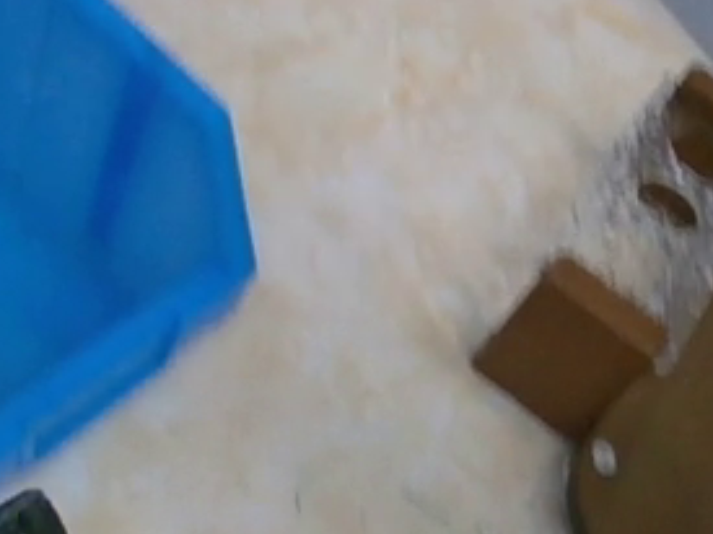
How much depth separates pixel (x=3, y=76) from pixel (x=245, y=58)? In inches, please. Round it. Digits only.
5
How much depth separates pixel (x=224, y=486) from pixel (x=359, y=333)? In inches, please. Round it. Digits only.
3
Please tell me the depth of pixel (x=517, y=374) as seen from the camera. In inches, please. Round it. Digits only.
20
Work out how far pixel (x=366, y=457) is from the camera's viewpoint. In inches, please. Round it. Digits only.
18
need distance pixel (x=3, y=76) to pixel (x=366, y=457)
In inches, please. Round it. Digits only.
8
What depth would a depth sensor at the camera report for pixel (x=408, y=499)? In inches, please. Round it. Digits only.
18
